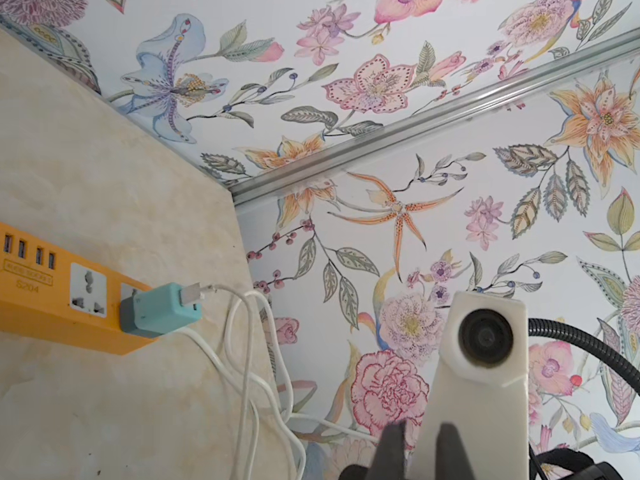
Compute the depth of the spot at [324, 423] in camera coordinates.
765 millimeters
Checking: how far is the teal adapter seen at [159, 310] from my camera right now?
384 millimeters
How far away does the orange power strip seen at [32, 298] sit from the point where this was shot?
326 millimeters
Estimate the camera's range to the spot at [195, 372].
526 millimeters
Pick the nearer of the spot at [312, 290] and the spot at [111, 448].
the spot at [111, 448]
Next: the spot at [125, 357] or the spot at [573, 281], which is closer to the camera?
the spot at [125, 357]
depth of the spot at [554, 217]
724 millimeters
